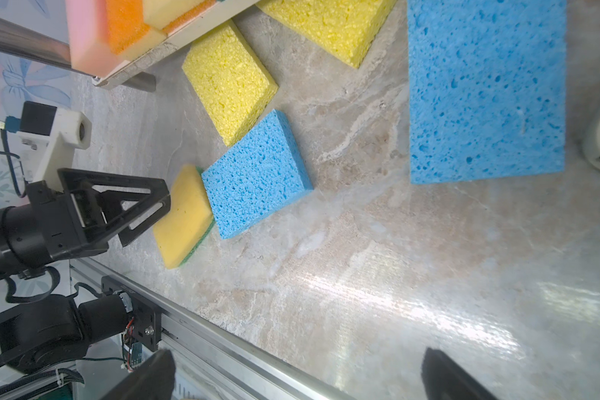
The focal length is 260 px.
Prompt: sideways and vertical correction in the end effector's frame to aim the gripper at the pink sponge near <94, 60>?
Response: 8.8 inches to the left, then 4.2 inches up.

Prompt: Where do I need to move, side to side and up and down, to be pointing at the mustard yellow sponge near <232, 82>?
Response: 2.9 inches to the left, then 3.4 inches up.

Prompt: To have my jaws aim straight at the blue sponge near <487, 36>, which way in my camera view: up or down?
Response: Up.

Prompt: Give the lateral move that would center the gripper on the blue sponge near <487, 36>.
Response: 4.2 inches to the right.

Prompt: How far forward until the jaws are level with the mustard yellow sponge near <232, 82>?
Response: About 8.9 inches.

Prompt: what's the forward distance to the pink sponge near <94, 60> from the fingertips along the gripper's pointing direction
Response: About 9.8 inches.

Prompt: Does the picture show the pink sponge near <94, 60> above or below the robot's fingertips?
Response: Above.

